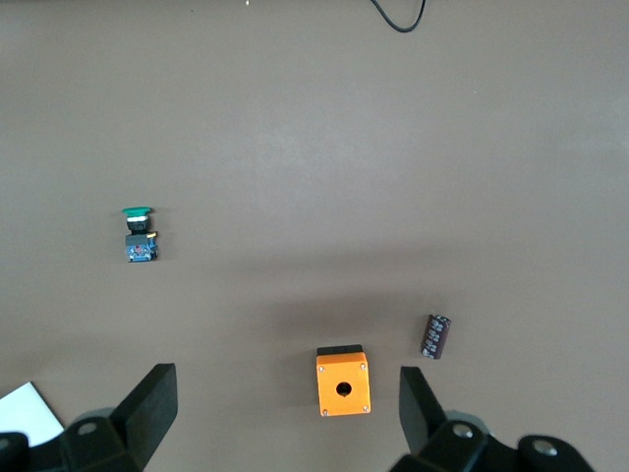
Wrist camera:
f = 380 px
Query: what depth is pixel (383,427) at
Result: Roughly 61.2 cm.
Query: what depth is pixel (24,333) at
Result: Roughly 58.7 cm.
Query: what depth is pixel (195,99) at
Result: Roughly 55.3 cm.
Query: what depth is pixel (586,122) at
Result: Roughly 56.0 cm.
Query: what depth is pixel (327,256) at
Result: Roughly 58.0 cm.
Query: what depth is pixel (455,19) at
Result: Roughly 54.3 cm.
